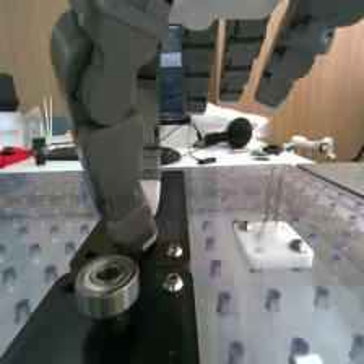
Q: Is the metal bearing at (107, 302)'s width under 5 cm?
Options: Yes | No
A: Yes
